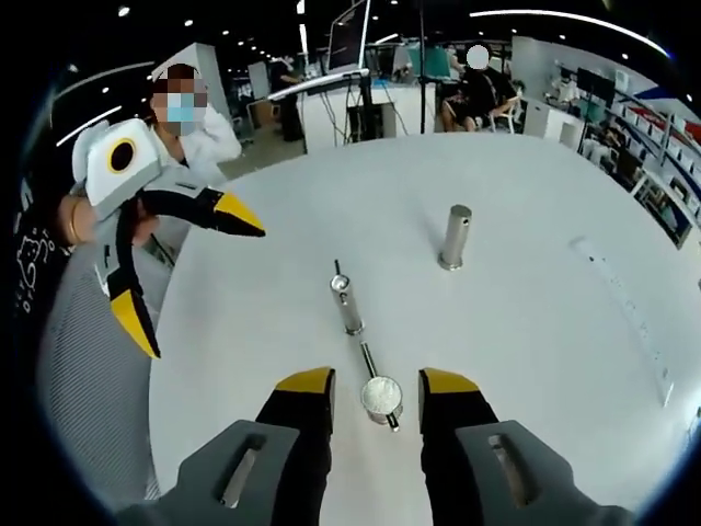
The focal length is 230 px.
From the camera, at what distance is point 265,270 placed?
0.251 metres

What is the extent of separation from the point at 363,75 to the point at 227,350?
0.618 m

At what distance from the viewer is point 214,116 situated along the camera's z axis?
0.534 m

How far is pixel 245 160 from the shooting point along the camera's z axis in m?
2.727

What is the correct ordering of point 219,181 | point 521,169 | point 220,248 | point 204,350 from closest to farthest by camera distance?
1. point 204,350
2. point 220,248
3. point 521,169
4. point 219,181

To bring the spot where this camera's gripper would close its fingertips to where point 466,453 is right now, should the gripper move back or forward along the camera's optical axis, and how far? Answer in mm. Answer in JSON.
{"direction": "back", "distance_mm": 84}

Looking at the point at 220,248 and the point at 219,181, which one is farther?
the point at 219,181

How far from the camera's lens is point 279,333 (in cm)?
19.7

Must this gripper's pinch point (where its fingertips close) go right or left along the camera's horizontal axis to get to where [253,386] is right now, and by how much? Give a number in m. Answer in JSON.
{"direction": "left", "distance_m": 0.099}

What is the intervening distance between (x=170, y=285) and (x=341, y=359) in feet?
0.927

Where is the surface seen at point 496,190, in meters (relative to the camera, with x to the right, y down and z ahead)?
(0.215, -0.127, 0.321)

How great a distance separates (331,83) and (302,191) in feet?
1.145

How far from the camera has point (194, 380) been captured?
163mm

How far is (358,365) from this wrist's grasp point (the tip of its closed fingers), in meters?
0.050

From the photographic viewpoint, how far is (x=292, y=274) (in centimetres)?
24.3

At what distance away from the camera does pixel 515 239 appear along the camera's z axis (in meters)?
0.244

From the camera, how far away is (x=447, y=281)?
21.7 centimetres

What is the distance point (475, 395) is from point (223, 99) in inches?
189.36

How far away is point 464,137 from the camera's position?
1.647 ft

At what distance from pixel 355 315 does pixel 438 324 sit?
74mm

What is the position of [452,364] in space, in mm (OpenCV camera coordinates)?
(70, 76, 163)

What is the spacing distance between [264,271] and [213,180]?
0.623m

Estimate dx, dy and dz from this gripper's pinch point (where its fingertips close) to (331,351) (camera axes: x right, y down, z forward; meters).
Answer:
(-0.032, 0.007, 0.057)

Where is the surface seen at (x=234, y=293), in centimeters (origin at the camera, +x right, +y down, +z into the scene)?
(-14.7, 2.9, 23.3)

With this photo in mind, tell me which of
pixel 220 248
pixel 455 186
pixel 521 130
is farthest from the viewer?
pixel 521 130

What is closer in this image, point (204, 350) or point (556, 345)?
point (556, 345)

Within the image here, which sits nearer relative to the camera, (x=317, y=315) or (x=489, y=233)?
(x=317, y=315)
